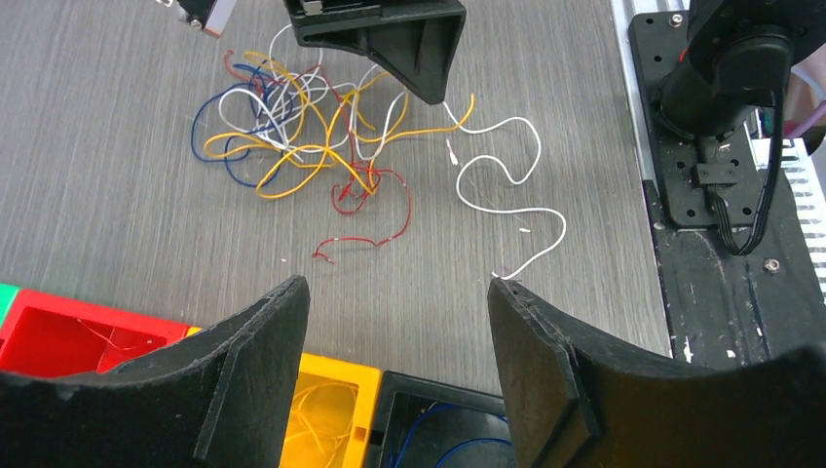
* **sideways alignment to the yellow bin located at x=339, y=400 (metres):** left by 0.050
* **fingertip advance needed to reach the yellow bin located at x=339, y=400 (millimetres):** 22
